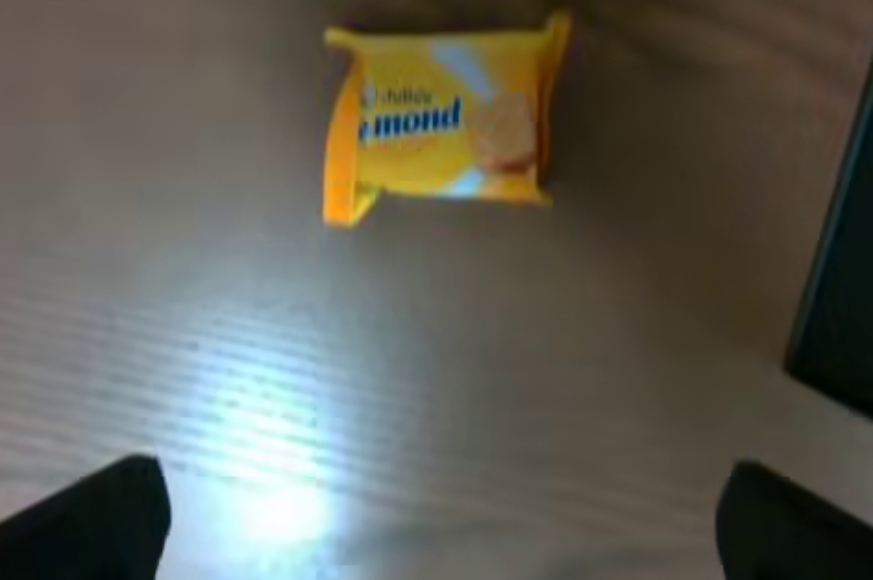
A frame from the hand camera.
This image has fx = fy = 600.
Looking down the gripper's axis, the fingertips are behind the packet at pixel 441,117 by 11.5 cm.
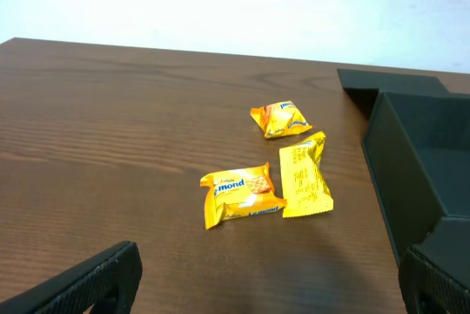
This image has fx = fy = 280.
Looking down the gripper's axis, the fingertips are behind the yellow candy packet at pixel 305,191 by 16.8 cm.
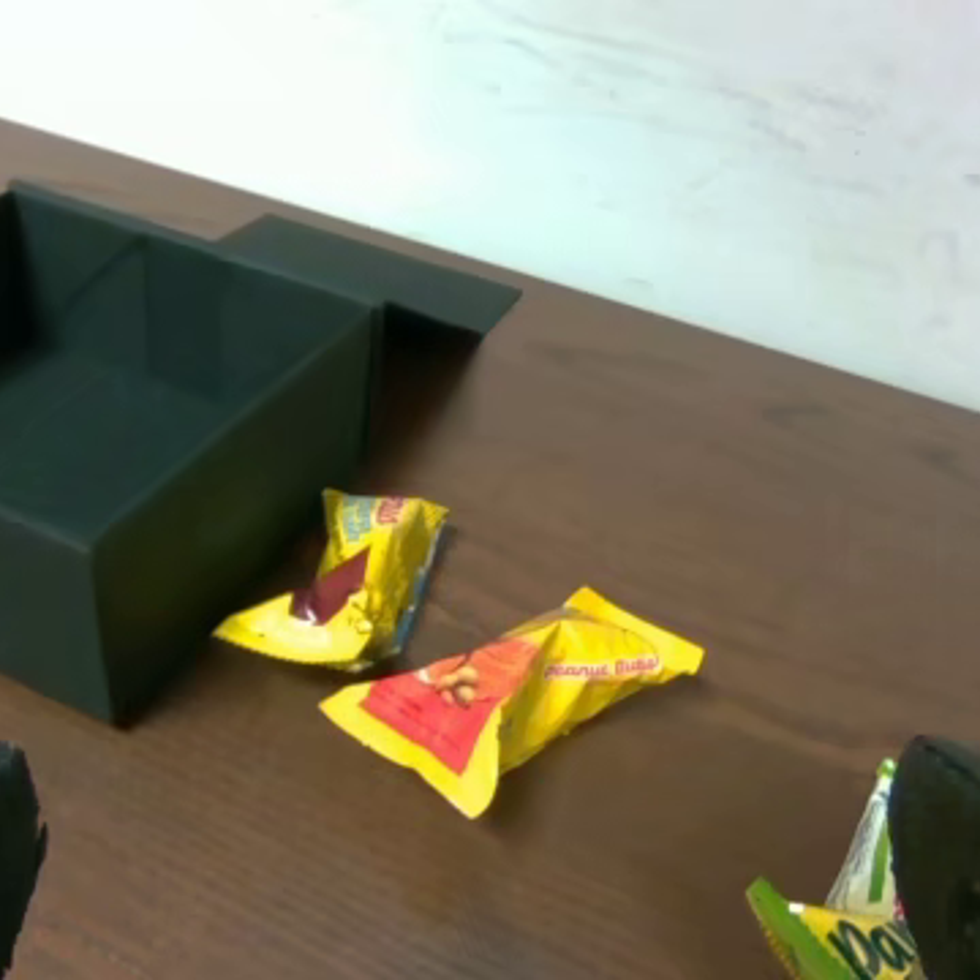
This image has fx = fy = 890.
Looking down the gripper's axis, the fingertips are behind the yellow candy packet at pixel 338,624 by 18.0 cm.
